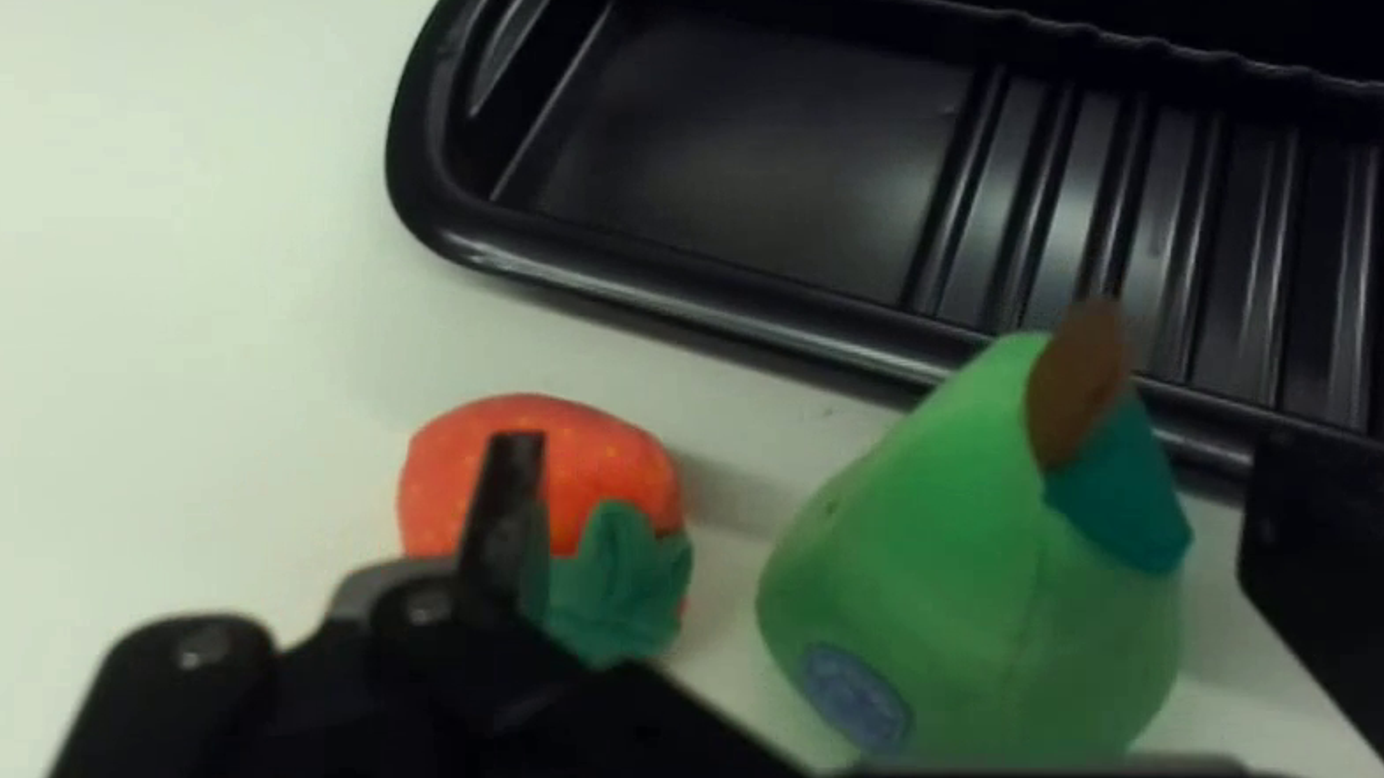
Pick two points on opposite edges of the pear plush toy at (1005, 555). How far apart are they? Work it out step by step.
True size ≈ 5.4 cm
Edge pixels: (895, 426), (1147, 721)
Size in the image = √((1147 − 895)² + (721 − 426)²) = 388 px
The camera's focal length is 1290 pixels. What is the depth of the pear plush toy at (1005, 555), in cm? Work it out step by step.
Depth = focal length × true size / size in the image = 1290 × 5.4 / 388 = 18.0 cm
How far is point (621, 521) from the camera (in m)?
0.206
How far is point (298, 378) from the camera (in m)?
0.279
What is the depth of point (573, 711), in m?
0.093
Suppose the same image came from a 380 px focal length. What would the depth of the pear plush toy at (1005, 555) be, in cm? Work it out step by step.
Depth = focal length × true size / size in the image = 380 × 5.4 / 388 = 5.3 cm
